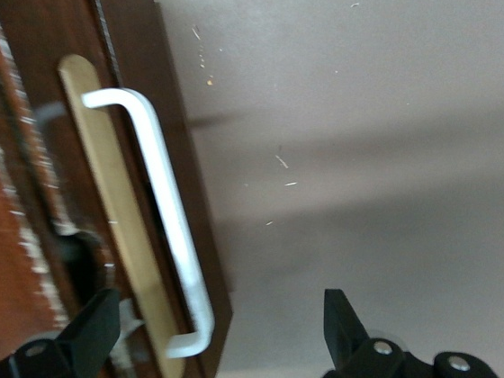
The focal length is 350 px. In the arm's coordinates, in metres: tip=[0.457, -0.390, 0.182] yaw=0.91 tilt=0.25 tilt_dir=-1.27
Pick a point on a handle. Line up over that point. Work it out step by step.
Handle: pixel (165, 215)
Where the gripper would land: (260, 173)
Offset right in the picture ~ -0.037 m
Offset up in the picture ~ 0.025 m (measured parallel to the ground, though from here the point appears below the landing spot)
Picture right, in the arm's axes = (cos(yaw), sin(yaw)) = (cos(0.91), sin(0.91)) = (0.614, 0.790)
Picture up, in the arm's axes = (-sin(yaw), cos(yaw)) = (-0.790, 0.614)
Move = offset right * picture right + offset up * picture up = -0.037 * (0.614, 0.790) + 0.025 * (-0.790, 0.614) = (-0.042, -0.014) m
New position = tip + move = (0.457, -0.390) + (-0.042, -0.014) = (0.415, -0.404) m
Distance to move = sqrt((-0.042)**2 + (-0.014)**2) = 0.044 m
Lined up to begin with (within 0.02 m)? 0.044 >= 0.02, so no
